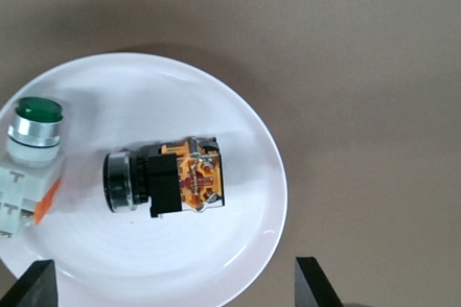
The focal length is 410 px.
What's the left-right and up-down distance between where the gripper is pointing and the switch seen at (166, 178)? A rough figure will do.
1 centimetre left, then 2 centimetres up
The switch seen at (166, 178): how far in front of the fingers, along the direction the hand points? A rough figure will do.
Around 7 centimetres
